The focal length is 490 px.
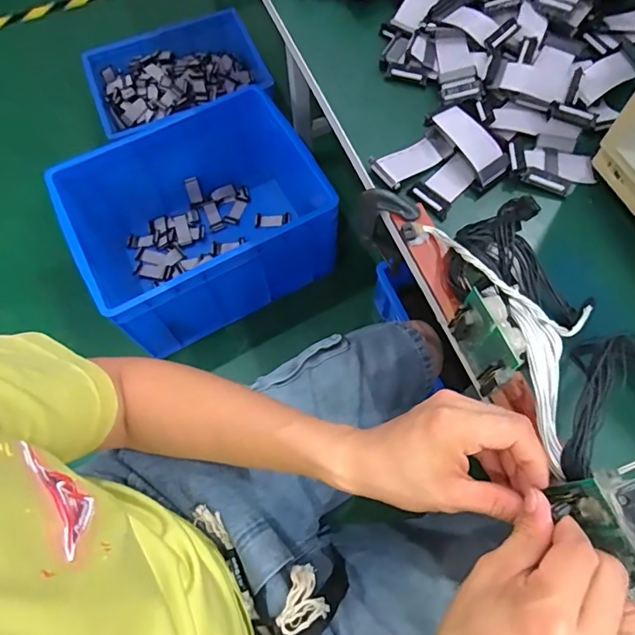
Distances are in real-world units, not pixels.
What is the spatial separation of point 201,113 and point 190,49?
23.43 inches

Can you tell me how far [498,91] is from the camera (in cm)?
48.8

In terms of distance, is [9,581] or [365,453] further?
[365,453]

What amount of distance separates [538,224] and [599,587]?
1.015 ft

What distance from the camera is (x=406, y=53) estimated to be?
0.51 meters

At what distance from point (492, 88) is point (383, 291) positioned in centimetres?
71.0

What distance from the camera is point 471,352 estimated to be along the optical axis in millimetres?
385

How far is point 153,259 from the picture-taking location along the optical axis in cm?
132.3

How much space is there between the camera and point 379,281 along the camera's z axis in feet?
3.80

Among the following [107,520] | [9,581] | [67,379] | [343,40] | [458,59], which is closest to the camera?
[9,581]

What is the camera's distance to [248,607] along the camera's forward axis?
43.9 centimetres

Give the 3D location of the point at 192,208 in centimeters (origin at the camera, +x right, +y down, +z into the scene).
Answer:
(-35.6, -31.0, 138.0)

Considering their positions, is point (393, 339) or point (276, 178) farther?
point (276, 178)

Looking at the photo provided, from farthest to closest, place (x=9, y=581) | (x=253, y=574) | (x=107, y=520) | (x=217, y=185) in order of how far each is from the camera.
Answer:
(x=217, y=185) > (x=253, y=574) > (x=107, y=520) > (x=9, y=581)

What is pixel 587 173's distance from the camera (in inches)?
18.42

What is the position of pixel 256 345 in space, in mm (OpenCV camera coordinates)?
(-156, 72, 1241)

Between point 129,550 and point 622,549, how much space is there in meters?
0.30

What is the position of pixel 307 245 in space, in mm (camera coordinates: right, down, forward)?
(-24, -165, 1115)

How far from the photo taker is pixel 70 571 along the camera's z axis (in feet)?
0.84

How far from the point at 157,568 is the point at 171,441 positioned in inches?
4.37

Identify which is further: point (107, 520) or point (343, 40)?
point (343, 40)

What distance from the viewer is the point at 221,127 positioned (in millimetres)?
1222

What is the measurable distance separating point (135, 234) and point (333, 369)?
0.95 m
